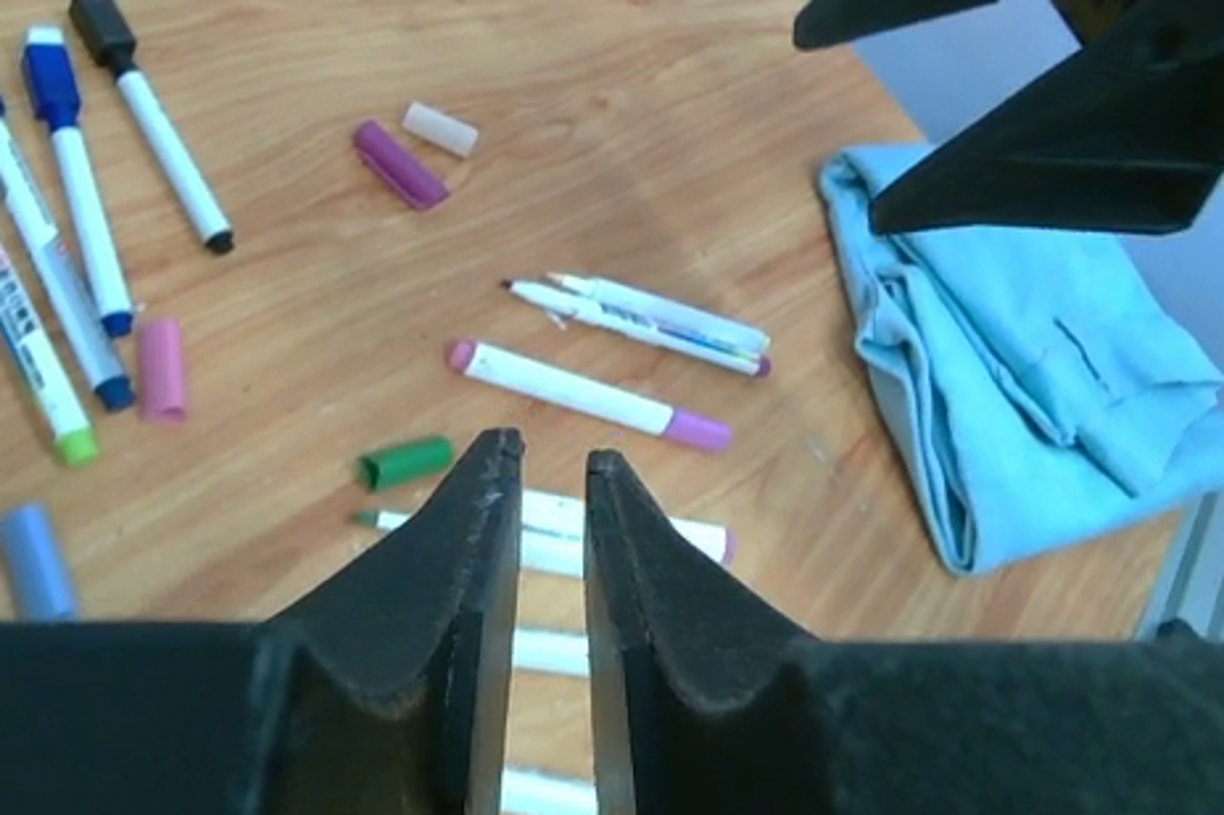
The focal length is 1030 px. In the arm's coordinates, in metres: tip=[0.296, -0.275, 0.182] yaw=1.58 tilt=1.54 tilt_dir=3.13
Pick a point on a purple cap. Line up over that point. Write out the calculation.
Purple cap: at (383, 154)
Going straight down, the gripper lands at: (224, 749)
Error right in the picture: about 0.010 m
Error up in the picture: about 0.218 m
Picture right, in the arm's axes = (cos(yaw), sin(yaw)) = (cos(1.58), sin(1.58)) = (-0.009, 1.000)
Picture up, in the arm's axes = (-sin(yaw), cos(yaw)) = (-1.000, -0.009)
Move = error right * picture right + error up * picture up = 0.010 * (-0.009, 1.000) + 0.218 * (-1.000, -0.009) = (-0.218, 0.008) m
New position = tip + move = (0.296, -0.275) + (-0.218, 0.008) = (0.078, -0.267) m
Distance to move = sqrt((-0.218)^2 + 0.008^2) = 0.218 m
Lined up before the move (within 0.02 m)? 0.218 >= 0.02, so no
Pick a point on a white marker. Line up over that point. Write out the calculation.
White marker: at (489, 365)
Going straight down, the gripper lands at: (224, 749)
Error right in the picture: about 0.061 m
Error up in the picture: about 0.139 m
Picture right, in the arm's axes = (cos(yaw), sin(yaw)) = (cos(1.58), sin(1.58)) = (-0.009, 1.000)
Picture up, in the arm's axes = (-sin(yaw), cos(yaw)) = (-1.000, -0.009)
Move = error right * picture right + error up * picture up = 0.061 * (-0.009, 1.000) + 0.139 * (-1.000, -0.009) = (-0.140, 0.060) m
New position = tip + move = (0.296, -0.275) + (-0.140, 0.060) = (0.156, -0.215) m
Distance to move = sqrt((-0.140)^2 + 0.060^2) = 0.152 m
Lined up before the move (within 0.02 m)? 0.152 >= 0.02, so no
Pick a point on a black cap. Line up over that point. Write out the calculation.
Black cap: at (96, 11)
Going straight down, the gripper lands at: (224, 749)
Error right in the picture: about -0.100 m
Error up in the picture: about 0.220 m
Picture right, in the arm's axes = (cos(yaw), sin(yaw)) = (cos(1.58), sin(1.58)) = (-0.009, 1.000)
Picture up, in the arm's axes = (-sin(yaw), cos(yaw)) = (-1.000, -0.009)
Move = error right * picture right + error up * picture up = -0.100 * (-0.009, 1.000) + 0.220 * (-1.000, -0.009) = (-0.219, -0.102) m
New position = tip + move = (0.296, -0.275) + (-0.219, -0.102) = (0.077, -0.377) m
Distance to move = sqrt((-0.219)^2 + (-0.102)^2) = 0.242 m
Lined up before the move (within 0.02 m)? 0.242 >= 0.02, so no
